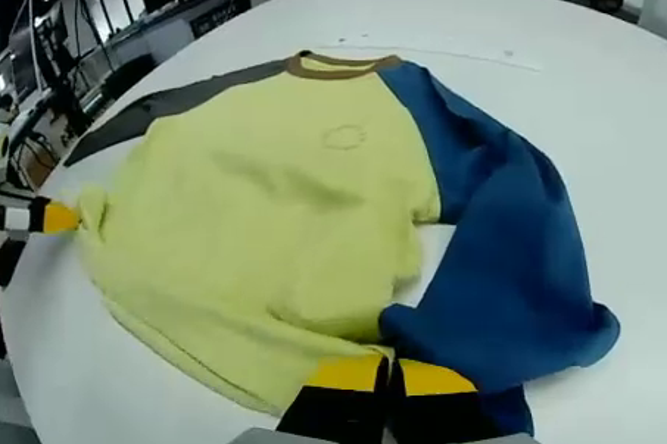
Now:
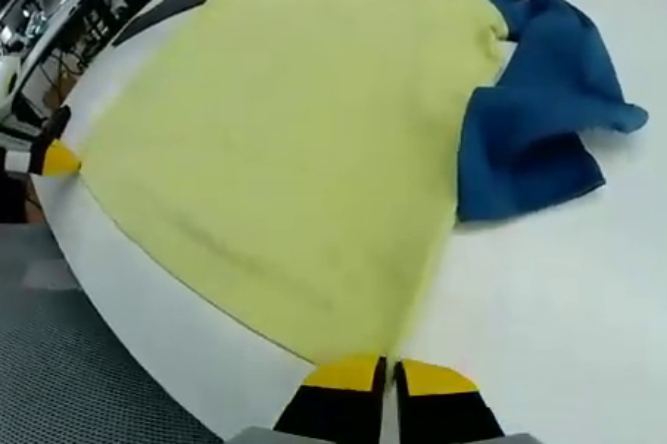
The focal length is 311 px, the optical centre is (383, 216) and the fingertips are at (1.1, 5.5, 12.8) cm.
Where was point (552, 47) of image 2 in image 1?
[504, 230]
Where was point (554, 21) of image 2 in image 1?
[511, 186]
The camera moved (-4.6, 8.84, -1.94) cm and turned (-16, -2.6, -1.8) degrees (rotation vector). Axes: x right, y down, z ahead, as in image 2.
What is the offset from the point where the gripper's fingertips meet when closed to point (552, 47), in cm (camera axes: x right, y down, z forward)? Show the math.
Match in image 1: (504, 230)
Lens distortion: too large to triangulate
Depth ≈ 16.6 cm
Right of the camera ≈ 11.6 cm
Down from the camera ≈ -11.6 cm
From the fingertips = (right, down, depth) - fingertips = (11.6, -11.6, 16.6) - (1.1, 5.5, 12.8) = (10.5, -17.1, 3.8) cm
Would the fingertips close on that exact spot? no
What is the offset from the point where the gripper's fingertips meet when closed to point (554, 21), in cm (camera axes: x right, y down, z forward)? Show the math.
Match in image 1: (511, 186)
Lens distortion: too large to triangulate
Depth ≈ 16.9 cm
Right of the camera ≈ 12.6 cm
Down from the camera ≈ -14.4 cm
From the fingertips = (right, down, depth) - fingertips = (12.6, -14.4, 16.9) - (1.1, 5.5, 12.8) = (11.5, -19.9, 4.1) cm
Would the fingertips close on that exact spot? no
